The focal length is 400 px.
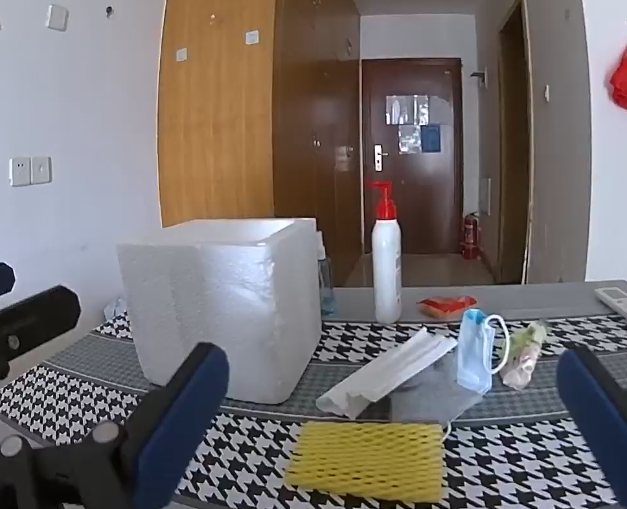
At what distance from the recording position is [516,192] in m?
2.619

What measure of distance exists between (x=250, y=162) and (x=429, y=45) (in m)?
2.949

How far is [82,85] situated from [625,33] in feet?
6.886

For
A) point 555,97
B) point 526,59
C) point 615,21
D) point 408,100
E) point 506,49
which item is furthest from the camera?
point 408,100

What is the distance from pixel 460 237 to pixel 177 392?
4.100 m

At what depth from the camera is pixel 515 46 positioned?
2322 millimetres

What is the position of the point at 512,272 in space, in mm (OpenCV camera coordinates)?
(1500, 150, 2755)

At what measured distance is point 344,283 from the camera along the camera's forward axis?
317.8cm

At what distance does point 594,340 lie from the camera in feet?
1.344

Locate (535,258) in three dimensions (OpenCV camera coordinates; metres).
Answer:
(1.204, 0.031, 1.925)

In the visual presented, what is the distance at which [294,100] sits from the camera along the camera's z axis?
5.994ft

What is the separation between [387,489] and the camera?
0.790ft

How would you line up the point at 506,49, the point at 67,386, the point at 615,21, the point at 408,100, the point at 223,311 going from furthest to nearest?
1. the point at 408,100
2. the point at 506,49
3. the point at 615,21
4. the point at 67,386
5. the point at 223,311

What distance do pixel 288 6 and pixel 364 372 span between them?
1763mm

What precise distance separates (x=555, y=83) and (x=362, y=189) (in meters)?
2.627

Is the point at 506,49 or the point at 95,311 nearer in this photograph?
the point at 95,311

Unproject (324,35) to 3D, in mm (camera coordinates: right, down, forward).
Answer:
(21, -1398, 2280)

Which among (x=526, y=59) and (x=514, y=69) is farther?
(x=514, y=69)

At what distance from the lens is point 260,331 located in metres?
0.357

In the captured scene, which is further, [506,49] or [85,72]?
[506,49]

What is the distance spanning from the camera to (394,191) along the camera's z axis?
3.957 m

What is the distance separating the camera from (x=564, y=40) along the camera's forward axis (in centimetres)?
128.2

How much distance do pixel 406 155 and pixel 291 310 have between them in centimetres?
372.8
